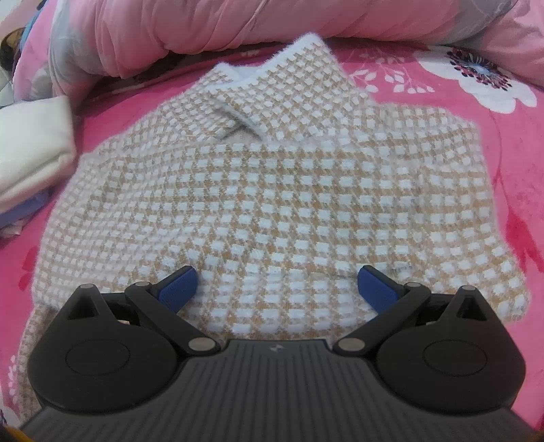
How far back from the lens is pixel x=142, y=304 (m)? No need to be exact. 0.08 m
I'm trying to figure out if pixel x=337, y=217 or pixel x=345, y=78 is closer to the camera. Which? pixel x=337, y=217
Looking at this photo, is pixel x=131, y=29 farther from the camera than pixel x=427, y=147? yes
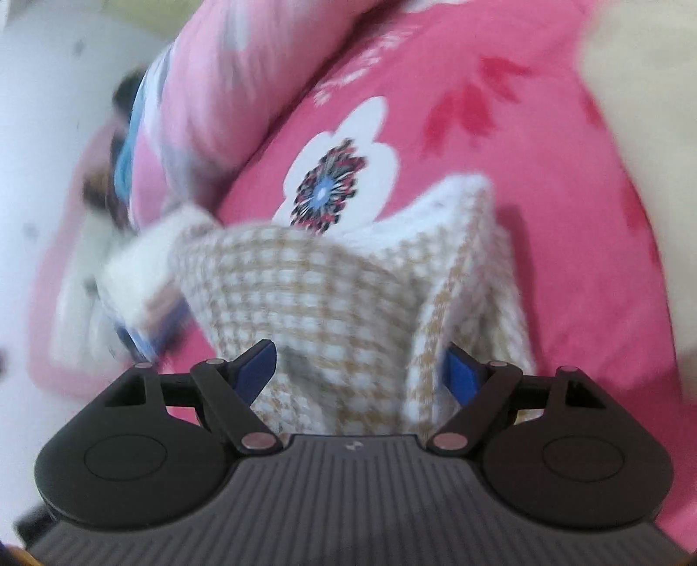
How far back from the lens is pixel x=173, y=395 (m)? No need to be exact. 0.08 m
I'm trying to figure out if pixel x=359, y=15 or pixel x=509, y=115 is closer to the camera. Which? pixel x=509, y=115
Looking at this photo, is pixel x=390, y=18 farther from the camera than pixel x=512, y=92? yes
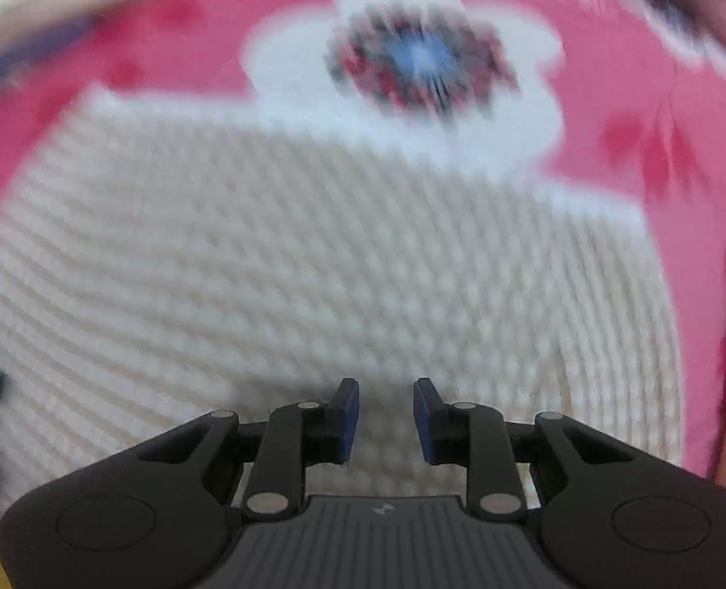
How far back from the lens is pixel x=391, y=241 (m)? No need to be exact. 0.19 m
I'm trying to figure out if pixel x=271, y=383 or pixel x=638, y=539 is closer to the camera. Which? pixel x=638, y=539
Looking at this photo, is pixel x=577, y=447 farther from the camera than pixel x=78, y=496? yes
